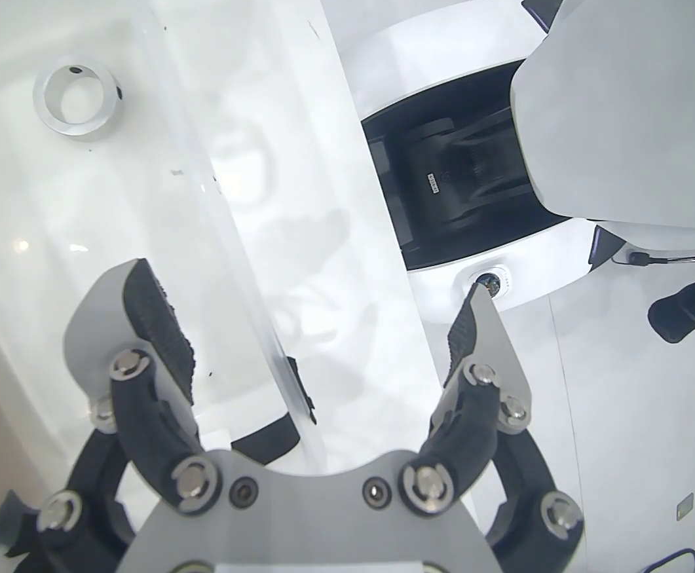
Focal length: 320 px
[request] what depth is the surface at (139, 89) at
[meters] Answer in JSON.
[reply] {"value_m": 0.178}
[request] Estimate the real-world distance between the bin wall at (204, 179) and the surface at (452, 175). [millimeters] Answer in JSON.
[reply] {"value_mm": 561}
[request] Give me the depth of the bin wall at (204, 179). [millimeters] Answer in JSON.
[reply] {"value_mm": 198}
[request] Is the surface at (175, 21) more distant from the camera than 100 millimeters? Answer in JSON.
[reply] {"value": true}
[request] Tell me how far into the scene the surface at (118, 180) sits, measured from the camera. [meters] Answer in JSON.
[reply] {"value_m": 0.183}
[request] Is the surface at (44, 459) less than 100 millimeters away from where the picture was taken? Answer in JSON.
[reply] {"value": false}
